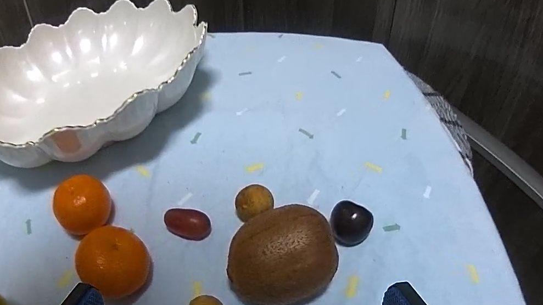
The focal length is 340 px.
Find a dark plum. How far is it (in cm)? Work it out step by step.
Pixel: (351, 223)
Endpoints: (330, 215), (369, 234)
Span in the image = √((369 − 330)² + (234 − 215)²) = 43 px
Real span ≈ 2.9 cm
Depth = focal length × real span ÷ span in the image = 340 × 2.9 ÷ 43 = 22.9 cm
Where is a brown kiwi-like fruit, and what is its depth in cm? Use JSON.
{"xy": [283, 256], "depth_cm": 17.0}
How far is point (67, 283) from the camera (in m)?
0.21
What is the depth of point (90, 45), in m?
0.39
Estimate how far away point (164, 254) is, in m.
0.22
